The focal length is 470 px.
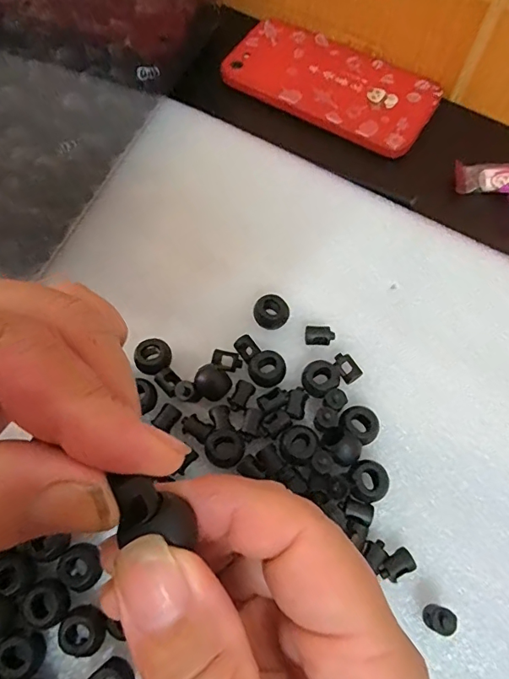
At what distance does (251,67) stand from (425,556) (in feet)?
1.029

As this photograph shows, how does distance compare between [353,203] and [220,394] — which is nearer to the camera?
[220,394]

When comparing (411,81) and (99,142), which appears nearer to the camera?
(99,142)

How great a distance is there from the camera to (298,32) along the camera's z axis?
335 mm

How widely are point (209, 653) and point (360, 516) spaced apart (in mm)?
120

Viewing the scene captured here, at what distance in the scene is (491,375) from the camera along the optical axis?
235 millimetres

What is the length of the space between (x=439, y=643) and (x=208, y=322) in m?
0.176

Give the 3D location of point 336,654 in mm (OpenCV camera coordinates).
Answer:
(18, 67, 100)

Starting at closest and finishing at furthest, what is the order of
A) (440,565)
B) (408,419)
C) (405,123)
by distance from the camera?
(440,565) < (408,419) < (405,123)

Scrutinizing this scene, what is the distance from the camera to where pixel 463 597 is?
197 mm

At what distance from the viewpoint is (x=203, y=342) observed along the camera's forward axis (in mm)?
246

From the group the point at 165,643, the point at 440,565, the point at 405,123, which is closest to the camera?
the point at 165,643

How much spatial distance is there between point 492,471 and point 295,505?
14.4 cm

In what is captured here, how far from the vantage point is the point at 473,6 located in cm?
27.2

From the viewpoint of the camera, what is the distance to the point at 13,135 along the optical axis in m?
0.248

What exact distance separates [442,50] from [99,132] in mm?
221

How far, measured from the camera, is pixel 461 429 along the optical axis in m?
0.224

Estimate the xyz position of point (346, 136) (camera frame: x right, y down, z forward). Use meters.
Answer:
(0.059, -0.131, 0.303)

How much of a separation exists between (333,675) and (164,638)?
0.122ft

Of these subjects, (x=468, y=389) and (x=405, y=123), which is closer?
(x=468, y=389)

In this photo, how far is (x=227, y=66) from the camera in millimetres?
322

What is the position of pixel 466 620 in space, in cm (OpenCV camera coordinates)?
(8.7, 11.6, 19.3)

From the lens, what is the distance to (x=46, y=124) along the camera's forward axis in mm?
254
